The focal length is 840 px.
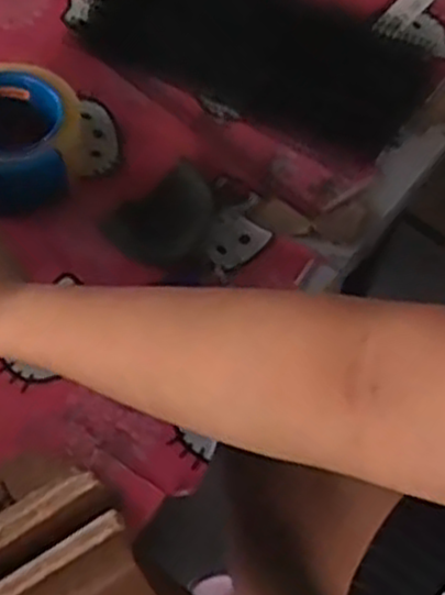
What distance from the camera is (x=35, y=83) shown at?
2.091ft

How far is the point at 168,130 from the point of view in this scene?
67.5 centimetres

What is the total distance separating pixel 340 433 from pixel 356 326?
52 mm

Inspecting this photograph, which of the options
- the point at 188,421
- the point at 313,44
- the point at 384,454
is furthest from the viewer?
the point at 313,44

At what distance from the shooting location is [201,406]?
1.473ft

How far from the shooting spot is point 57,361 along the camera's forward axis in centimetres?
47.9

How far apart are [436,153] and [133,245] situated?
26.0 cm

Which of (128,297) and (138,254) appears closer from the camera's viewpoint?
(128,297)

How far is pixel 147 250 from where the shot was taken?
62.2cm

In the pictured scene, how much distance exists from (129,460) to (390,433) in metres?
0.232

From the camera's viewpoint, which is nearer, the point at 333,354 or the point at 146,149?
the point at 333,354

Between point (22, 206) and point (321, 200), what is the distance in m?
0.231

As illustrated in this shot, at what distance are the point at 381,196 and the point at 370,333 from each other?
0.283m

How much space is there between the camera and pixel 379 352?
15.57 inches

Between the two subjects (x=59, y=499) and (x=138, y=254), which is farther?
(x=138, y=254)

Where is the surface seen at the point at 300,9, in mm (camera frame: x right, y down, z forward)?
(67, -248, 722)

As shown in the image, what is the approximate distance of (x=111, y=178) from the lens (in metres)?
0.663

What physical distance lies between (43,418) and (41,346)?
0.344ft

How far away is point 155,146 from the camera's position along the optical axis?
67.1cm

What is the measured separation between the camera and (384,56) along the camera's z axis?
711mm

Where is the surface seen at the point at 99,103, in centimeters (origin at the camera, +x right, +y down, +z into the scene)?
(-10.2, -16.0, 68.7)

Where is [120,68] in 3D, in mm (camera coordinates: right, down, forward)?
(-86, -193, 700)

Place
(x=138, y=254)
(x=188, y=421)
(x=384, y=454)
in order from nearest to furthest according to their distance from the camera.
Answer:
1. (x=384, y=454)
2. (x=188, y=421)
3. (x=138, y=254)
